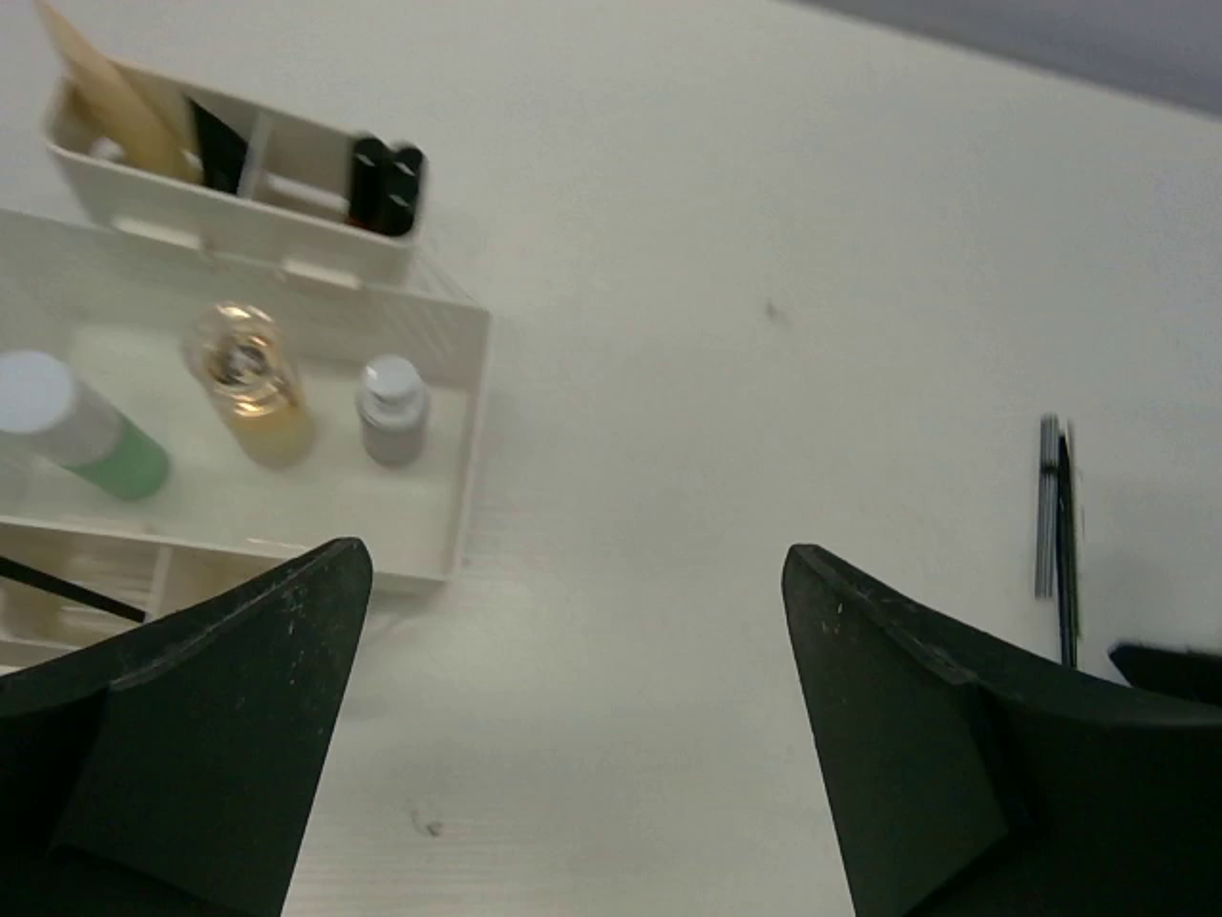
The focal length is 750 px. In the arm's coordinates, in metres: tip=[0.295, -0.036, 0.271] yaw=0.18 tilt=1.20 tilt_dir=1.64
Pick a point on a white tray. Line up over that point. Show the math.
White tray: pixel (86, 297)
Spot straight below the gripper: (458, 644)
Gap right in the picture ≈ -0.180 m
Gap up in the picture ≈ 0.144 m
Picture right, in the arm's axes = (cos(yaw), sin(yaw)) = (cos(0.18), sin(0.18)) = (0.984, 0.179)
Picture up, in the arm's axes = (-sin(yaw), cos(yaw)) = (-0.179, 0.984)
Move = gap right · picture right + gap up · picture up = -0.180 · (0.984, 0.179) + 0.144 · (-0.179, 0.984) = (-0.203, 0.109) m
New position = tip + move = (0.295, -0.036) + (-0.203, 0.109) = (0.092, 0.073) m
Distance to move = √((-0.203)² + 0.109²) = 0.230 m
Already lined up (within 0.02 m)? 0.230 ≥ 0.02, so no
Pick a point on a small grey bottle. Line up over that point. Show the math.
Small grey bottle: pixel (392, 400)
Spot straight below the gripper: (458, 644)
Gap right in the picture ≈ -0.042 m
Gap up in the picture ≈ 0.087 m
Picture right, in the arm's axes = (cos(yaw), sin(yaw)) = (cos(0.18), sin(0.18)) = (0.984, 0.179)
Picture up, in the arm's axes = (-sin(yaw), cos(yaw)) = (-0.179, 0.984)
Move = gap right · picture right + gap up · picture up = -0.042 · (0.984, 0.179) + 0.087 · (-0.179, 0.984) = (-0.057, 0.078) m
New position = tip + move = (0.295, -0.036) + (-0.057, 0.078) = (0.238, 0.042) m
Distance to move = √((-0.057)² + 0.078²) = 0.097 m
Already lined up (within 0.02 m)? 0.097 ≥ 0.02, so no
